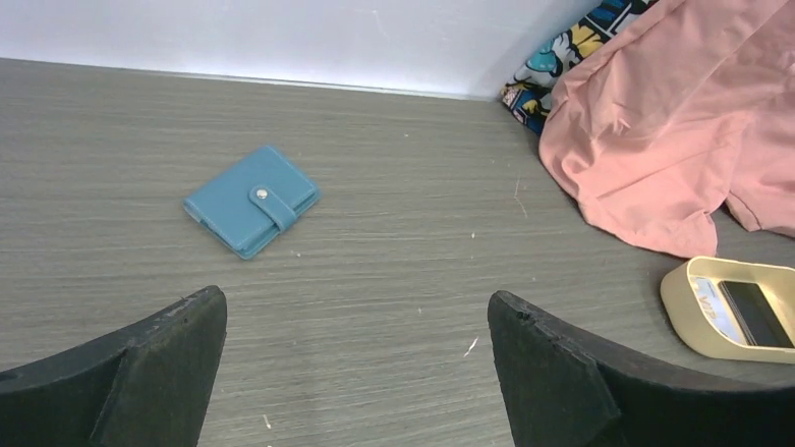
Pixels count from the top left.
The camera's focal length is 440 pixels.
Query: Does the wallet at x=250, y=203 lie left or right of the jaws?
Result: left
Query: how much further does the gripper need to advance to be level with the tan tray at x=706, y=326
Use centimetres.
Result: 13.2cm
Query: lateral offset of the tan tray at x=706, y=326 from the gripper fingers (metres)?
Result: 0.339m right
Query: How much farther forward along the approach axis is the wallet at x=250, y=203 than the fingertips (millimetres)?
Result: 202mm
